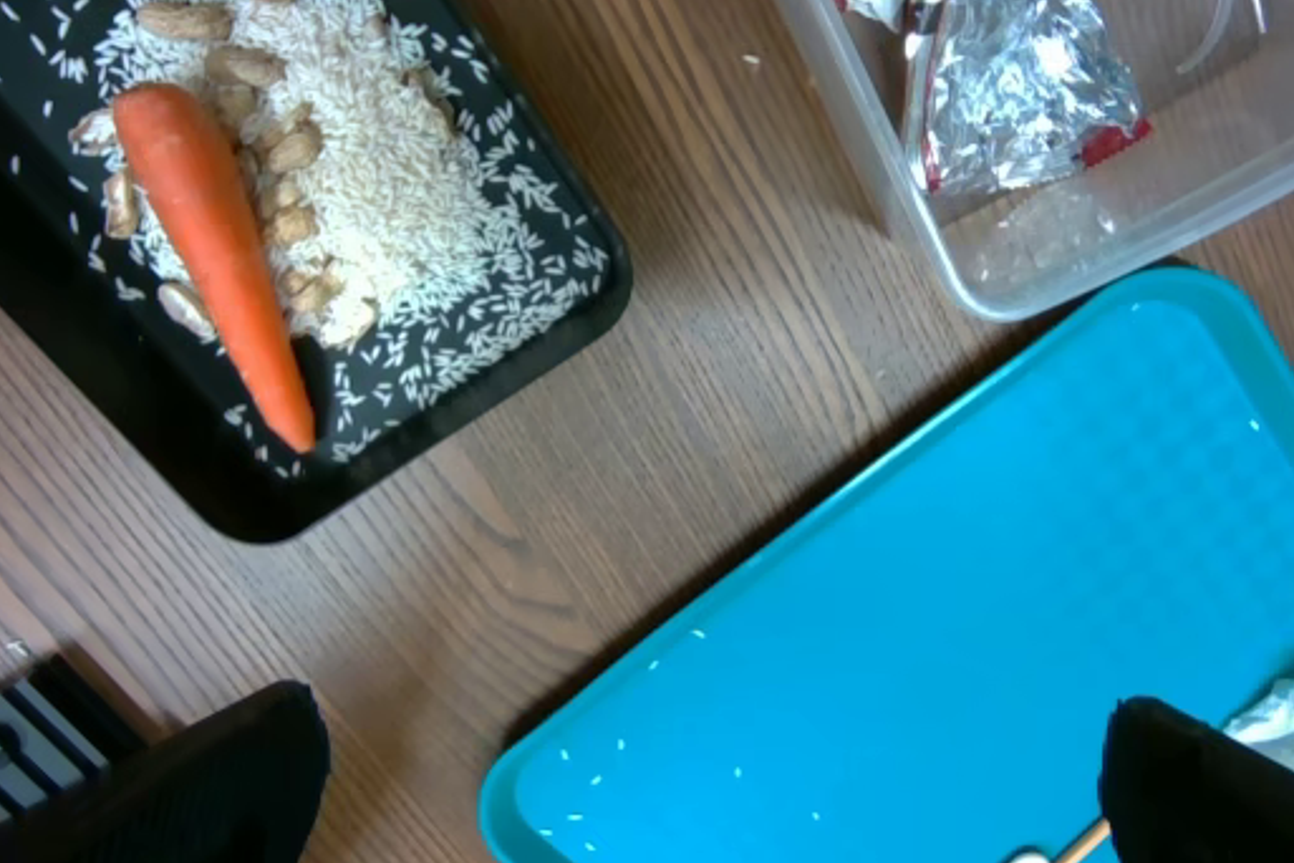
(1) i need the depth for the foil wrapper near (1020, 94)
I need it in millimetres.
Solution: Its depth is about 283 millimetres.
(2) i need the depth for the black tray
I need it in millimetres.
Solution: Its depth is about 312 millimetres.
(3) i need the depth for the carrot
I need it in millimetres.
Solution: Its depth is about 261 millimetres.
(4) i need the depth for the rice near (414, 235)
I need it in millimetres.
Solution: Its depth is about 305 millimetres.
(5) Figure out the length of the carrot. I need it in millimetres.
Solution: Approximately 126 millimetres.
